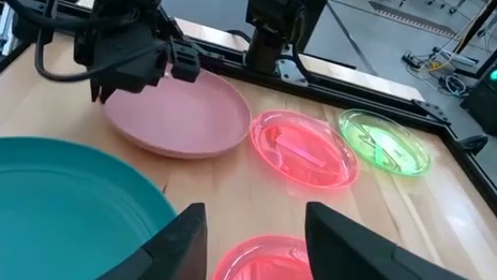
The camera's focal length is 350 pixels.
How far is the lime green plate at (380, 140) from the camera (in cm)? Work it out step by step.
Real size ≈ 16.1 cm
Edges: (338, 120), (429, 166)
Apparent size = √((429 − 338)² + (166 − 120)²) = 102 px
Distance = focal length × real size / apparent size = 350 × 16.1 / 102 = 55.2 cm
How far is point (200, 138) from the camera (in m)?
0.447
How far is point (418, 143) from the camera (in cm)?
60.5
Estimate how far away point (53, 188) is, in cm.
30.5
